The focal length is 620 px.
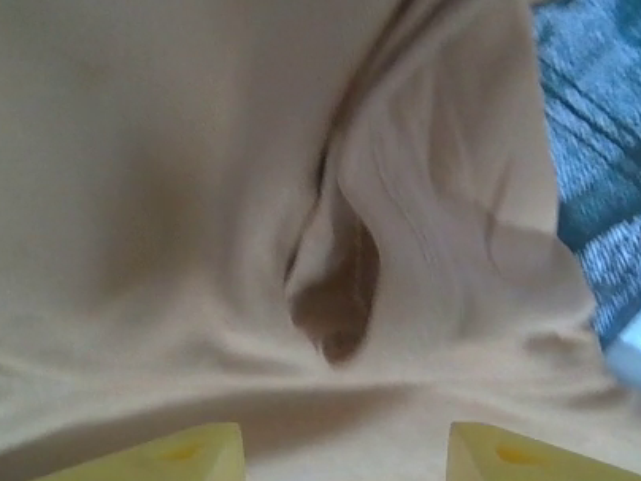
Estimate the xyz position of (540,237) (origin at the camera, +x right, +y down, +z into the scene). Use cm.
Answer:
(4.6, -0.1, 12.8)

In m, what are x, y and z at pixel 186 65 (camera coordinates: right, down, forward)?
(-0.020, -0.026, 0.094)

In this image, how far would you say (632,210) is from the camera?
0.422 feet

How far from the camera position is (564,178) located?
122 millimetres

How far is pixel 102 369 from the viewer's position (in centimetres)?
11.7

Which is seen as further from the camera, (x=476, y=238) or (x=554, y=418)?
(x=554, y=418)

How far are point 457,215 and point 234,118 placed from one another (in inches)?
1.88

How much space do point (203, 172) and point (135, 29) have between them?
2.5 cm

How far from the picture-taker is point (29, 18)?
0.085m

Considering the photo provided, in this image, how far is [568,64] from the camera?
0.358ft

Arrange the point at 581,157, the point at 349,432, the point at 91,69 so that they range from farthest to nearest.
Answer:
1. the point at 349,432
2. the point at 581,157
3. the point at 91,69

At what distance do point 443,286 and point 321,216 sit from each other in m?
0.032

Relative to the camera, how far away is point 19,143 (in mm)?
93

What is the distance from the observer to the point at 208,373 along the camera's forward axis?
124 millimetres

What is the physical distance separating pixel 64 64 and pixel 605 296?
4.71 inches

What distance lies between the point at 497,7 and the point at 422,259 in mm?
49

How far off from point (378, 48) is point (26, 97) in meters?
0.054

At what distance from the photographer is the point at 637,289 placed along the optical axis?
5.57 inches

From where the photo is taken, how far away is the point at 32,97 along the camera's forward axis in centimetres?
9.0

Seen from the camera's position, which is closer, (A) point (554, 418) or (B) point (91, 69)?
(B) point (91, 69)

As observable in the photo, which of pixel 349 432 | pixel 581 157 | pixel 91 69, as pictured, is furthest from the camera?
pixel 349 432

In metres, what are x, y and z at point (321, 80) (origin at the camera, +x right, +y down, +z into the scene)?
(0.000, -0.026, 0.100)

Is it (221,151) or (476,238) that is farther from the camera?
(476,238)
